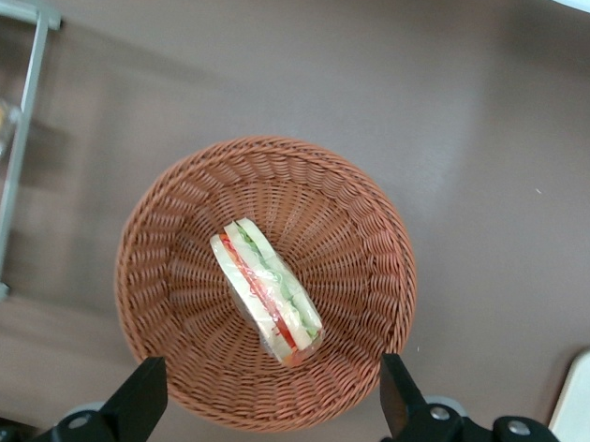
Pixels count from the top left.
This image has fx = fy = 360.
In the depth comparison of the surface at (326,43) and the surface at (139,405), the closer one is the surface at (139,405).
The depth at the wicker basket at (174,277) is 39.6 cm.
In camera coordinates, the sandwich at (267,290) has a depth of 31.1 cm.
